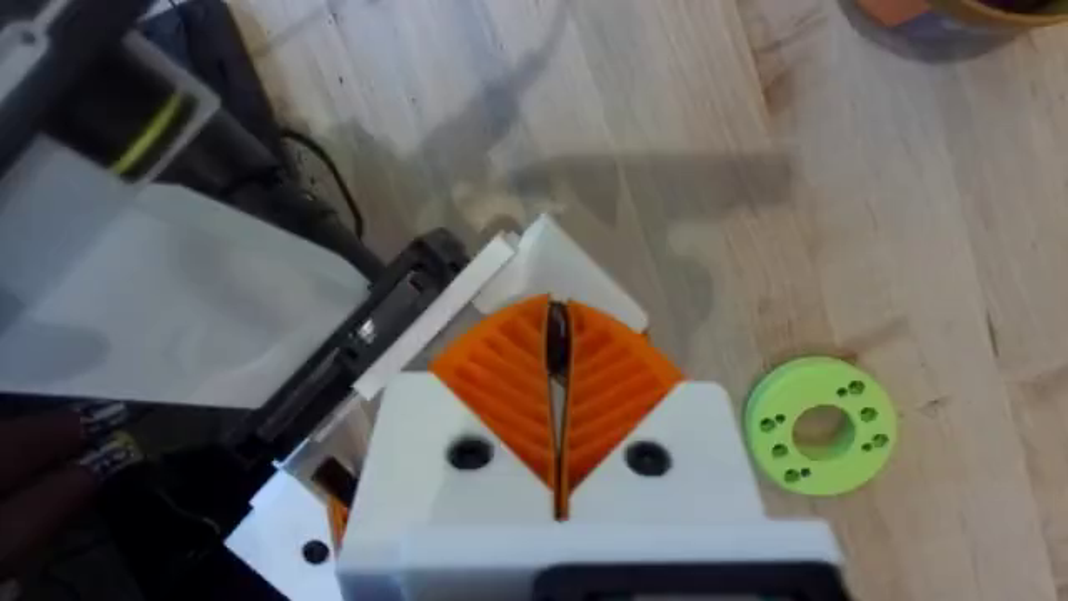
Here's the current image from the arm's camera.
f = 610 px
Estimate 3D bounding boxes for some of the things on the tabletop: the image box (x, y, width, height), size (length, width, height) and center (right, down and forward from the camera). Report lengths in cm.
1. green plastic ring: [744, 357, 154, 139], [9.2, 8.5, 1.9], [17.8, 7.7, 38.6] cm

